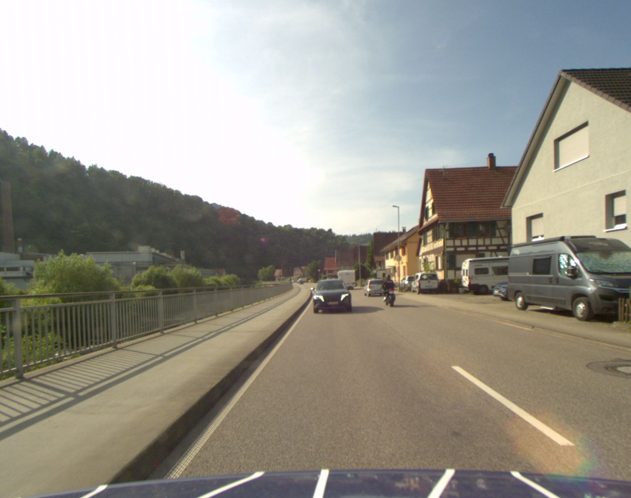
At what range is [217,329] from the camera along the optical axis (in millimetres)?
11643

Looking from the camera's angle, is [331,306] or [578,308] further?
[331,306]

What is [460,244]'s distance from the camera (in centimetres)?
2953

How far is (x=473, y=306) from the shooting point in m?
17.5

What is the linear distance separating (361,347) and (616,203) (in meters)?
10.5

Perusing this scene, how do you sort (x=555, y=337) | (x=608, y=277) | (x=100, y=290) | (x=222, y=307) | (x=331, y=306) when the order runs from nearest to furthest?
1. (x=555, y=337)
2. (x=608, y=277)
3. (x=222, y=307)
4. (x=331, y=306)
5. (x=100, y=290)

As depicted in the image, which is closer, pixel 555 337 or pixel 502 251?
pixel 555 337

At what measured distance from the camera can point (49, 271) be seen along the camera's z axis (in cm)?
5305

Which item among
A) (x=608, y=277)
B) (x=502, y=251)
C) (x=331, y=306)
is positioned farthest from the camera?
(x=502, y=251)

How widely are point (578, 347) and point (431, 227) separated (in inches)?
1065

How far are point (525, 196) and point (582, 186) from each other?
3.68m

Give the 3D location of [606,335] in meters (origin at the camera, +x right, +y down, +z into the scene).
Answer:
(7.02, 2.09, 8.55)

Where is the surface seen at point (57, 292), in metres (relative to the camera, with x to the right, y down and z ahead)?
(-33.84, 5.85, 49.33)

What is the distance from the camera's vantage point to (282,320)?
46.6 feet

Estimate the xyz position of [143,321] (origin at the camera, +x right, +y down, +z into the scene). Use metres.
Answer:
(-4.19, 1.80, 9.07)

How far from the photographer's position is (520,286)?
13196 mm

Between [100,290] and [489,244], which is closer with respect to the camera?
[489,244]

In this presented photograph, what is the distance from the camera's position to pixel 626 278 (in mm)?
9630

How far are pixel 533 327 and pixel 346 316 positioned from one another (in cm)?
780

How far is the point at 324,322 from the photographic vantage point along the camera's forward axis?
47.5ft

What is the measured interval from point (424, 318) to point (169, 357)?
9955 millimetres

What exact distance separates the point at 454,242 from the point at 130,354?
26785mm

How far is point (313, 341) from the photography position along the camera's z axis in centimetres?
996
